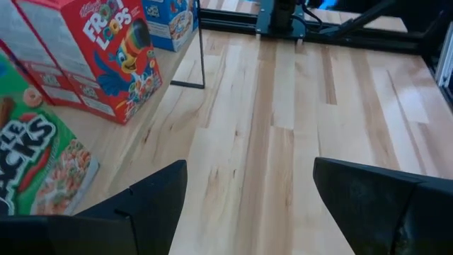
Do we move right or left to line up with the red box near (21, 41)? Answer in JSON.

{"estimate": "left"}

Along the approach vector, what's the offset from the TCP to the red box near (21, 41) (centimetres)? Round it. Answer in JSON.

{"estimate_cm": 9}

